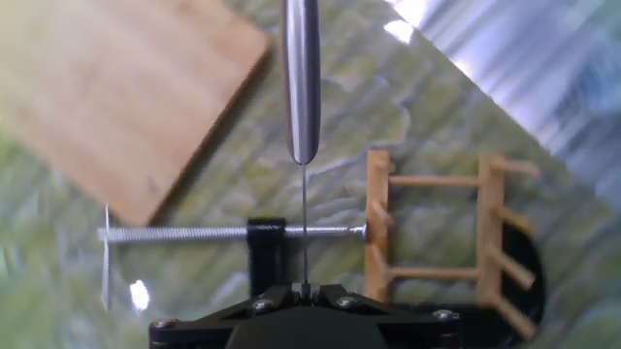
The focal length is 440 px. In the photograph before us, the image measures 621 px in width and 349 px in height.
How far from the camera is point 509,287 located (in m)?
0.442

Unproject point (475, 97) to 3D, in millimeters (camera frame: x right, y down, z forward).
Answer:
(167, -75, 452)

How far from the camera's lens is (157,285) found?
477 millimetres

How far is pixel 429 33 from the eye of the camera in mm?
456

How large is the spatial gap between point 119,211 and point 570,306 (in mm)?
477

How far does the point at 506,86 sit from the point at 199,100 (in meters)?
0.317

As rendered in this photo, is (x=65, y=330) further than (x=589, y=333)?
Yes

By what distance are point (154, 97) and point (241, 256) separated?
0.622ft

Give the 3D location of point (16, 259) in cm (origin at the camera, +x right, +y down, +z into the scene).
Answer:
(-32.8, 9.8, 48.6)

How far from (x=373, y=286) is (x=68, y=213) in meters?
0.338

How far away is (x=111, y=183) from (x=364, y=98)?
0.281 m

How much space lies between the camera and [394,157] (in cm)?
45.9

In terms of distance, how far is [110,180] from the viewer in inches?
18.22

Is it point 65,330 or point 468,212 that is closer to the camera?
point 468,212

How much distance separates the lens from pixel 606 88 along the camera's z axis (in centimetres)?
44.6

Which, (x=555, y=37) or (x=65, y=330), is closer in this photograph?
(x=555, y=37)

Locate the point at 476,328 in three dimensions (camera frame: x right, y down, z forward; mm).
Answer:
(165, 159, 444)

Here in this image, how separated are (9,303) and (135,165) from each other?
0.218m

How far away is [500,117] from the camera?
0.451 metres

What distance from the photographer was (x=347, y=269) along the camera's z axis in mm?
464

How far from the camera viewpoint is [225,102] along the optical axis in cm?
45.2
